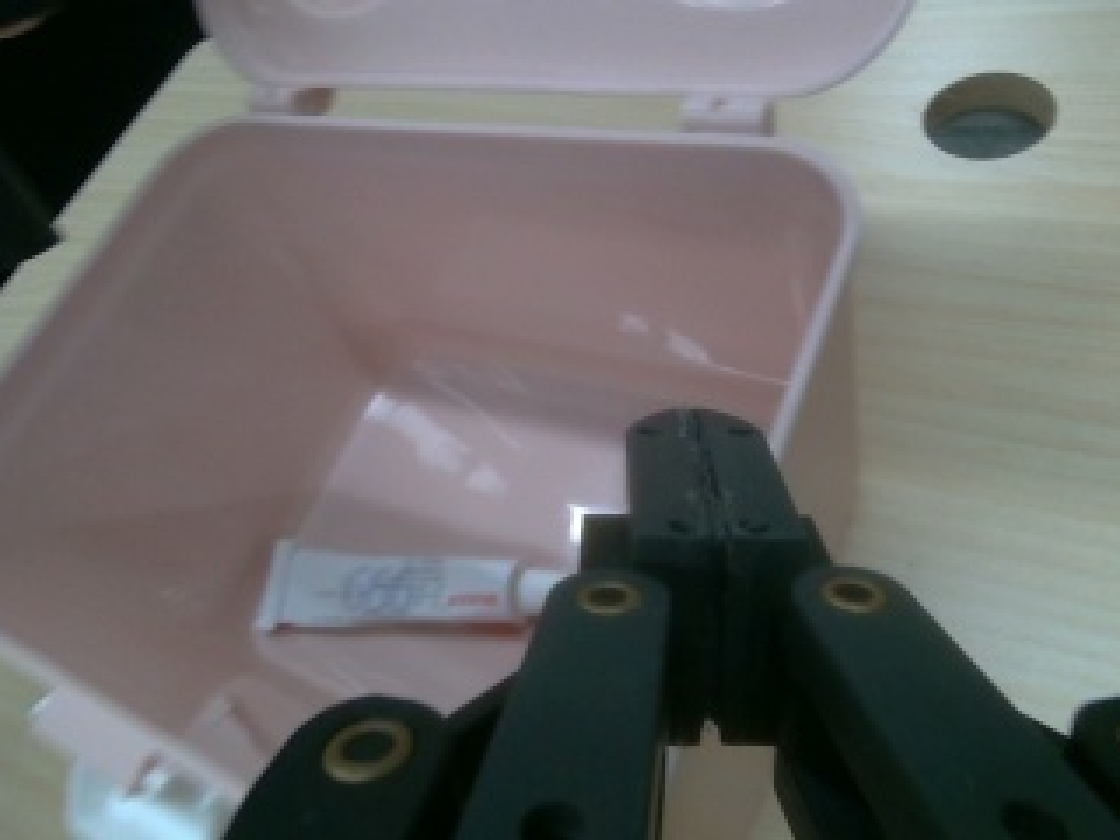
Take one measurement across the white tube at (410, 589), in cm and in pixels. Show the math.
Physical size ≈ 2.5 cm
Edges: (409, 556), (412, 623)
Size in the image = √((412 - 409)² + (623 - 556)²) = 67 px
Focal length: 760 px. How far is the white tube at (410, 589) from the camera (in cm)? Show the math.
Distance = focal length · physical size / size in the image = 760 · 2.5 / 67 = 28.4 cm
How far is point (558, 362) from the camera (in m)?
0.290
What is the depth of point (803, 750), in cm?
7.2
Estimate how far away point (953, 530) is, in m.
0.241
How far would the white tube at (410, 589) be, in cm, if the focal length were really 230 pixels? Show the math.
Distance = focal length · physical size / size in the image = 230 · 2.5 / 67 = 8.6 cm
